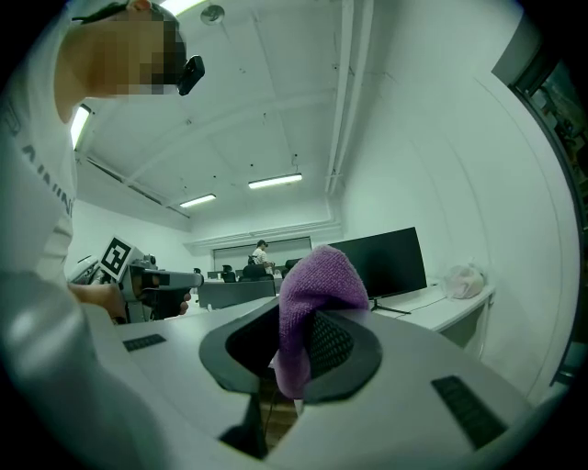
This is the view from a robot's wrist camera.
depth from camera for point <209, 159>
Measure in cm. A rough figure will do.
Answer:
279 centimetres
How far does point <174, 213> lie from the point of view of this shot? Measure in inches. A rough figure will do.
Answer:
172 inches
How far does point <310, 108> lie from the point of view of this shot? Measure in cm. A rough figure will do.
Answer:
196 centimetres
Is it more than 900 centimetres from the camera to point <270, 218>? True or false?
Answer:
false
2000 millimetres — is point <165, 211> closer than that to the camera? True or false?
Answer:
false
